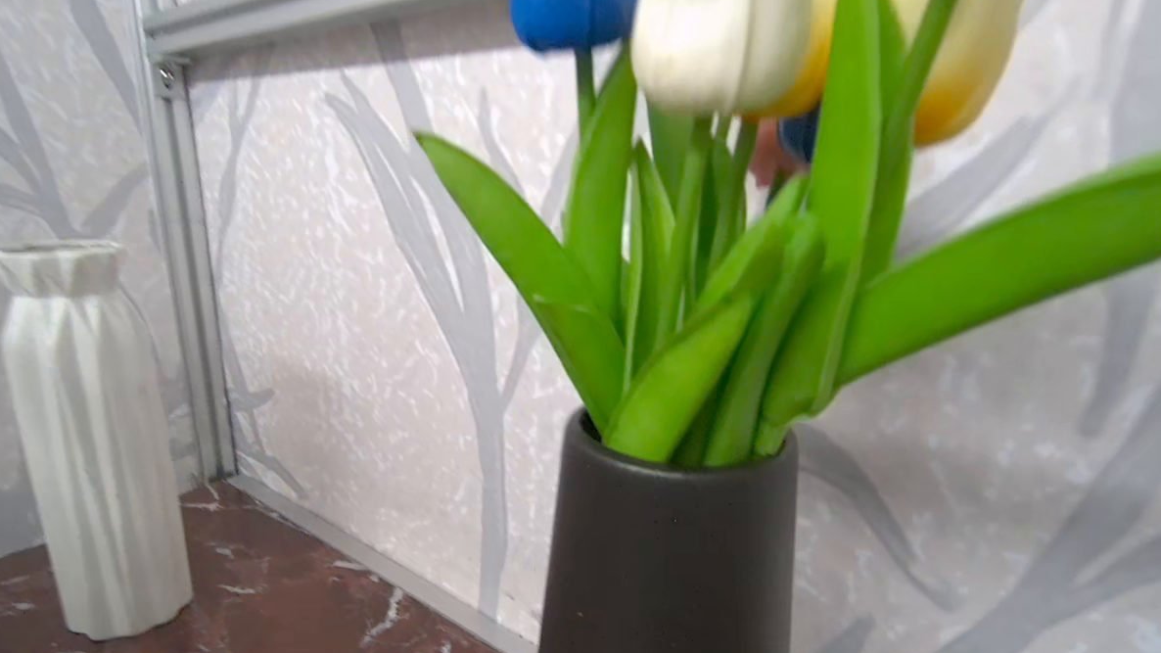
Swinging the camera right or left would put the white ribbed vase closer to the centre of view. Which is it?
(A) left
(B) right
=> A
With view-space z negative in front of the camera, would the flower near 724,3 or the white ribbed vase have a z of smaller magnitude? Pick the flower near 724,3 or the white ribbed vase.
(A) the flower
(B) the white ribbed vase
=> A
Which border of the image, left or right, is farther from the white ribbed vase?
(A) left
(B) right
=> B
Trimming the image from the top edge downward, which of the white ribbed vase or the flower near 724,3 stays visible longer?
(A) the white ribbed vase
(B) the flower
=> A
Would the flower near 724,3 lead if the white ribbed vase and the flower near 724,3 got reeled in toward the camera together?
(A) yes
(B) no
=> A
